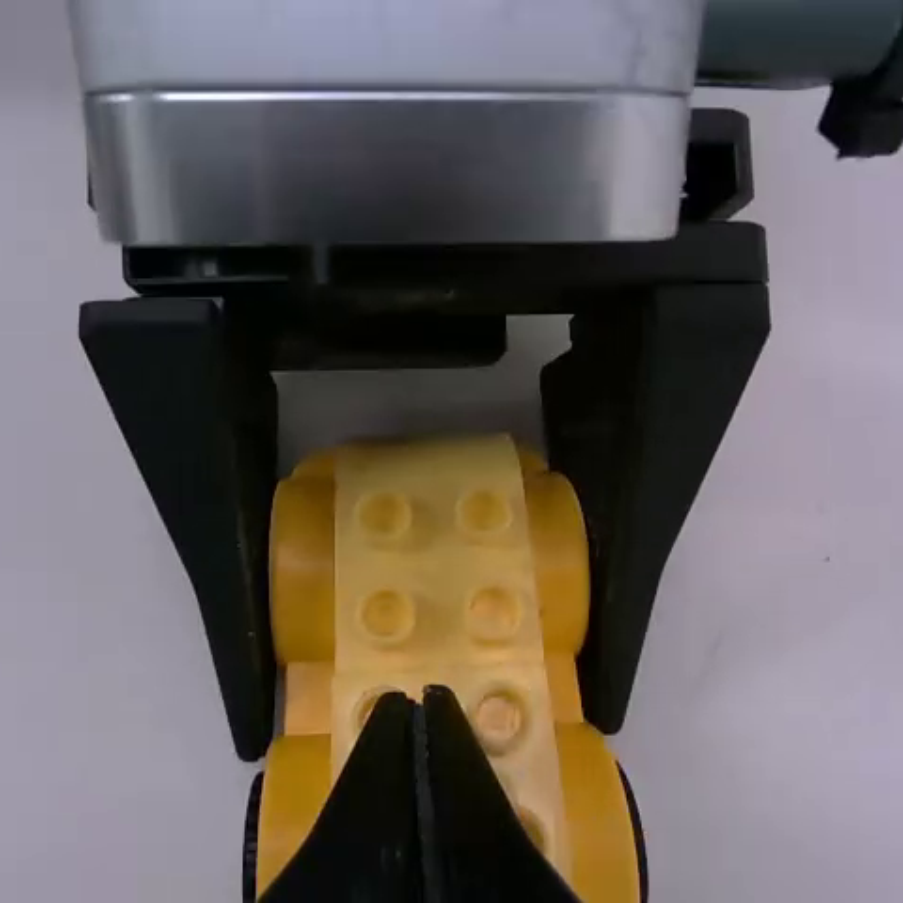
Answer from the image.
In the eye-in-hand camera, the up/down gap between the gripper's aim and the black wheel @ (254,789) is 26 mm down.
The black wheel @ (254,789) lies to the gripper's left.
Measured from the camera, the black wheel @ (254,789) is 117 mm away.
